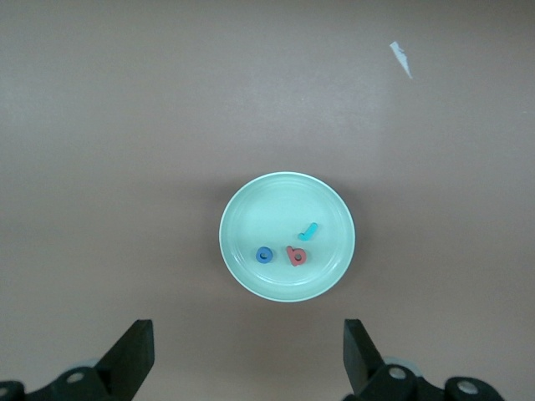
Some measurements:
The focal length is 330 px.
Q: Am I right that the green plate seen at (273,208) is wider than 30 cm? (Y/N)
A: N
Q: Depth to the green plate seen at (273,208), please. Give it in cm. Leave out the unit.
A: 48.8
